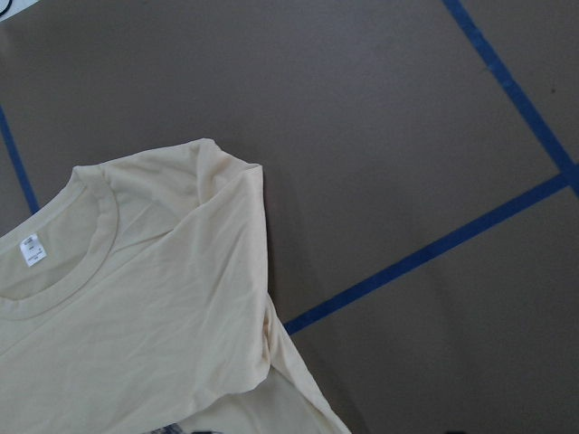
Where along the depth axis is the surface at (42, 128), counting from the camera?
40.5 centimeters
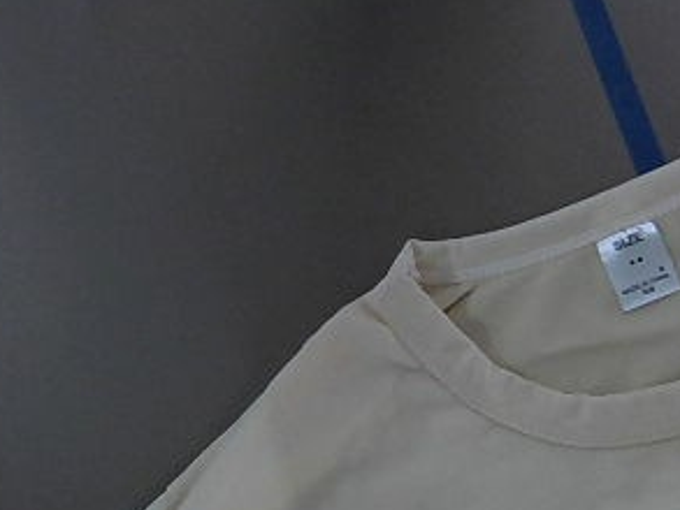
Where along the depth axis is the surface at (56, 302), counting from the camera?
46.3 centimeters
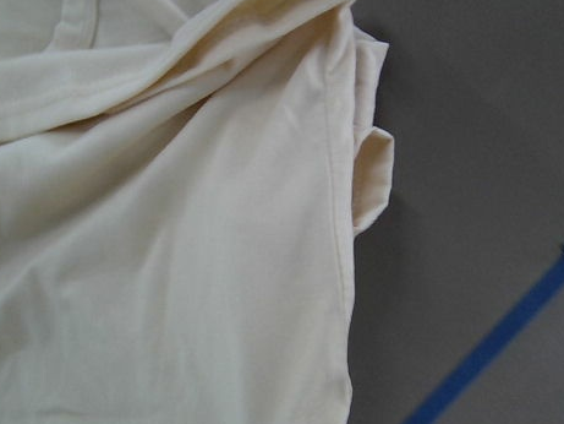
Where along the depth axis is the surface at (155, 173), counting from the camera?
26.0 centimeters
